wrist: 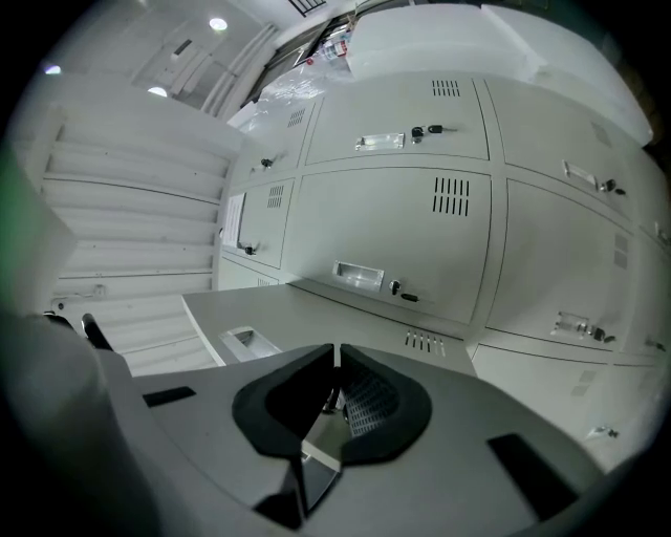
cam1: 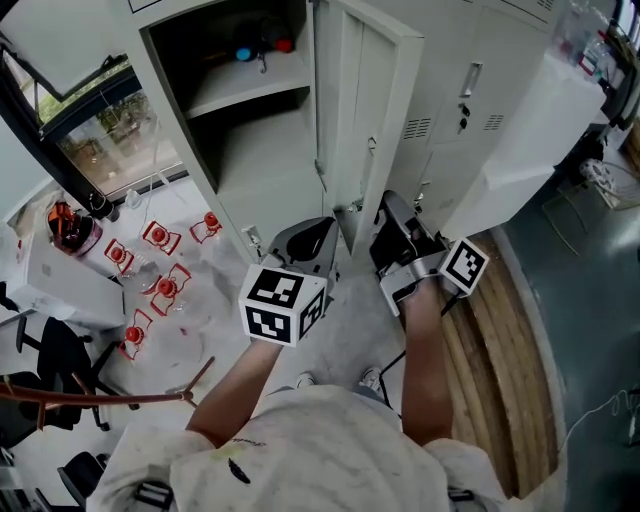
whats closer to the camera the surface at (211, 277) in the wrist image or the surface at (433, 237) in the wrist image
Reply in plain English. Between the surface at (211, 277) in the wrist image and the surface at (433, 237) in the wrist image, the one more in the foreground is the surface at (433, 237) in the wrist image.
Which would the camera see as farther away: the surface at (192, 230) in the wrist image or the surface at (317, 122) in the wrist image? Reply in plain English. Between the surface at (192, 230) in the wrist image and the surface at (317, 122) in the wrist image, the greater distance from the camera belongs to the surface at (192, 230) in the wrist image.
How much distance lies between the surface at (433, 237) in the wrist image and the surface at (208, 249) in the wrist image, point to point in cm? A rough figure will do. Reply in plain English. Between the surface at (433, 237) in the wrist image and the surface at (208, 249) in the wrist image, the distance is 192 cm.
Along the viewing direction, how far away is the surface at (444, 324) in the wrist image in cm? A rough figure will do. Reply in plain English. The surface at (444, 324) in the wrist image has a depth from the camera of 24 cm.
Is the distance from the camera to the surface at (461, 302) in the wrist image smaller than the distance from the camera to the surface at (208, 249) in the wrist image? Yes.
